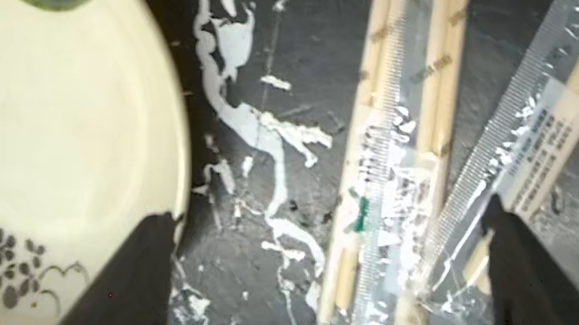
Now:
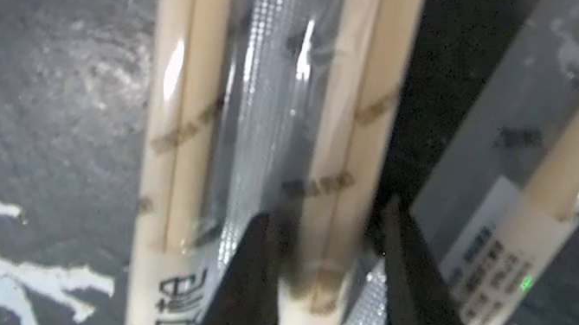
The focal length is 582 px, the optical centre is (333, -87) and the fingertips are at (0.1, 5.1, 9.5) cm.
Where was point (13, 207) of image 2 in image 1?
[286, 83]
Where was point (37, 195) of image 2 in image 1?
[299, 77]
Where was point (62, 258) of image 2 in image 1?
[306, 120]
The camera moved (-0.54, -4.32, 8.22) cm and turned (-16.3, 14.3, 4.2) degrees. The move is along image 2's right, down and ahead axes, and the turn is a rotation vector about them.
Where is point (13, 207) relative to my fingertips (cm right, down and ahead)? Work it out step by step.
Match in image 1: (286, 83)
Lens distortion: small
Corrected for the turn = (286, 83) rotated by (16.3, -14.3, -4.2) degrees = (145, -75)
Shift in y = -75 - 207 = -282 px
Pixels from centre = -75 - (-87) = 12 px
Depth = (focal length × move down - pixels from centre × move ahead) / shift = (582 × (-4.32) - 12 × 8.22) / (-282) = (-2514.24 - 98.64) / (-282) = -2612.88 / (-282) = 9.3 cm
Right of the camera ≈ -5.1 cm
Down from the camera ≈ 4.4 cm
Offset = (right, down, depth) - fingertips = (-5.1, 4.4, 9.3) - (0.1, 5.1, 9.5) = (-5.2, -0.7, -0.2) cm
Would the fingertips close on that exact spot? no
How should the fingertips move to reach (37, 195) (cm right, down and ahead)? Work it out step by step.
Match in image 1: (299, 77)
Lens distortion: small
Corrected for the turn = (299, 77) rotated by (16.3, -14.3, -4.2) degrees = (158, -83)
Shift in y = -83 - 195 = -278 px
Pixels from centre = -83 - (-87) = 4 px
Depth = (focal length × move down - pixels from centre × move ahead) / shift = (582 × (-4.32) - 4 × 8.22) / (-278) = (-2514.24 - 32.88) / (-278) = -2547.12 / (-278) = 9.2 cm
Right of the camera ≈ -4.6 cm
Down from the camera ≈ 4.1 cm
Offset = (right, down, depth) - fingertips = (-4.6, 4.1, 9.2) - (0.1, 5.1, 9.5) = (-4.7, -1.0, -0.3) cm
Would the fingertips close on that exact spot? maybe
